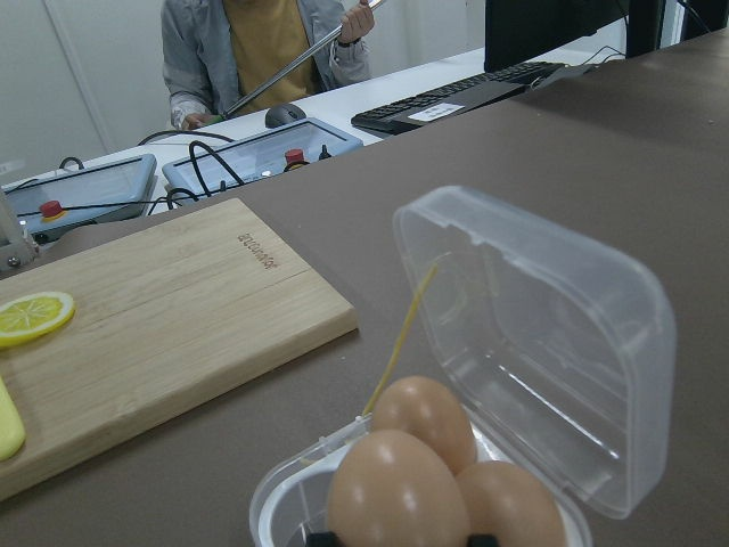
As seen in the photo, which lies farther from the camera: the egg at (399, 489) or the spot at (549, 499)?
=> The spot at (549, 499).
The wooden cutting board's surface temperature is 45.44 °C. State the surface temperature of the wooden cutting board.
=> 45.44 °C
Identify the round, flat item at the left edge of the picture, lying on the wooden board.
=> a lemon slice
Now find how far the spot at (589, 88) is from the egg at (399, 489). I need it in meters.
=> Around 0.703 meters.
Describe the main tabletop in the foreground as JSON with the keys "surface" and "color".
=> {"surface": "table", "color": "brown"}
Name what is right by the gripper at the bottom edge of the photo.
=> a brown egg
ok so the spot at (426, 441) and the spot at (144, 235), which one is further away from the camera in this shot
=> The spot at (144, 235).
